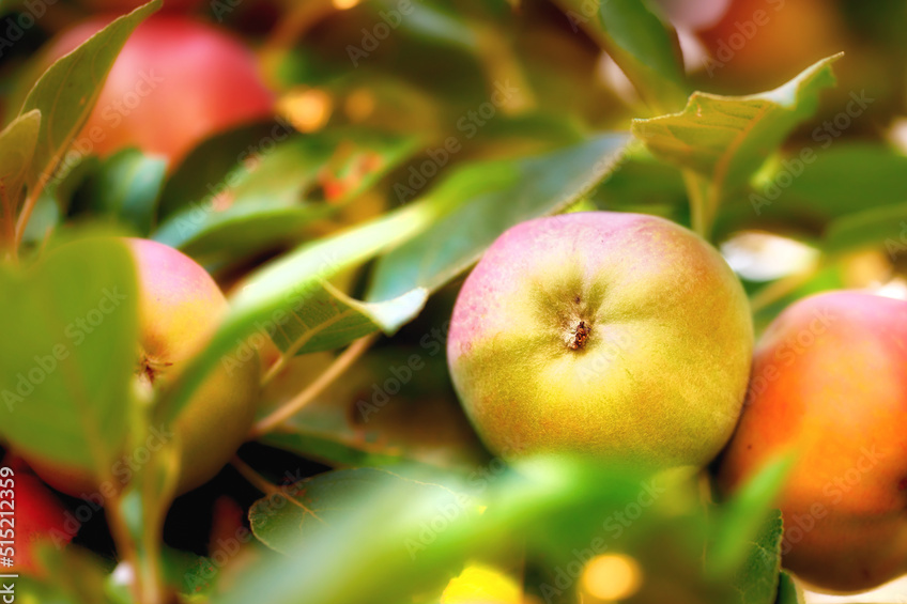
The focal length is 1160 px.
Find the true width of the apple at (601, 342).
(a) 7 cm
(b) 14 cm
a
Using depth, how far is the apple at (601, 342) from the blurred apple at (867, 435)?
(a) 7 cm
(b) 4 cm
a
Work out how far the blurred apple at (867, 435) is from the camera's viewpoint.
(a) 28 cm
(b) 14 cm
a
